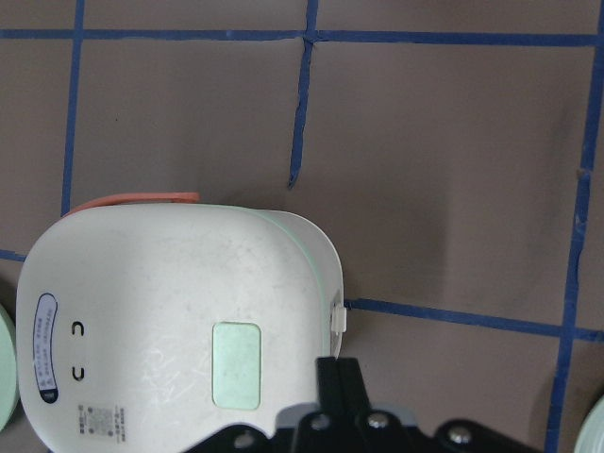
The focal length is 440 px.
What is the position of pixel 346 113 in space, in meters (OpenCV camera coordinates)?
(0.039, -0.102, 0.399)

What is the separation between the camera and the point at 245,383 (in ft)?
0.74

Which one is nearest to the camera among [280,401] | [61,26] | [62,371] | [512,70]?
[280,401]

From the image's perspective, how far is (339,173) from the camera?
1.317ft

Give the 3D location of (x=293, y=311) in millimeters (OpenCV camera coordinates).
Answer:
(-5, 45, 229)

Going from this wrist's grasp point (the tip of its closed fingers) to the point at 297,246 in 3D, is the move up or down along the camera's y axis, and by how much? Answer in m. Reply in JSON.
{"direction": "up", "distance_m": 0.046}

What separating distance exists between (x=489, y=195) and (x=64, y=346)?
33.4 cm

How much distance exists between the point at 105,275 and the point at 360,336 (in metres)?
0.24

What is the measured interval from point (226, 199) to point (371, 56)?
0.615ft

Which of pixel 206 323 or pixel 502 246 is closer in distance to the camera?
pixel 206 323

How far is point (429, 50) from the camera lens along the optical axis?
0.38 meters

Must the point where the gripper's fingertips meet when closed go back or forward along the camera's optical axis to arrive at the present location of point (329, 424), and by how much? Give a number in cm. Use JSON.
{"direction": "back", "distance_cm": 4.7}

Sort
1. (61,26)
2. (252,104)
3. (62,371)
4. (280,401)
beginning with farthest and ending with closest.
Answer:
1. (61,26)
2. (252,104)
3. (62,371)
4. (280,401)

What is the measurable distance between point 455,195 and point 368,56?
0.480 ft

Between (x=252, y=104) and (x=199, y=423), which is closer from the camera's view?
(x=199, y=423)

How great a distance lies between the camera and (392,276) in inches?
15.51

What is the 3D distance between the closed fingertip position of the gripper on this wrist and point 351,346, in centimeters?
25.1

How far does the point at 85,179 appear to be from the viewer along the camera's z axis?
1.501 feet

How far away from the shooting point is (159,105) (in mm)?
438

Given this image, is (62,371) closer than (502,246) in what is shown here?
Yes

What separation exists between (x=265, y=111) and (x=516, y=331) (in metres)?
0.30

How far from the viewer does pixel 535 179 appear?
367 mm

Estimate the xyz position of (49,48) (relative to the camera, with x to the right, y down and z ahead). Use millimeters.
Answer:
(-269, -189, 462)

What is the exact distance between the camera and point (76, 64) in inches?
17.96

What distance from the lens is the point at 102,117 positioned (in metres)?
0.45

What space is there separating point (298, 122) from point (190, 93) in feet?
0.37

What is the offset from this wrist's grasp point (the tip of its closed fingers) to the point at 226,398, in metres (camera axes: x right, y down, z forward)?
(-0.052, 0.032, 0.069)
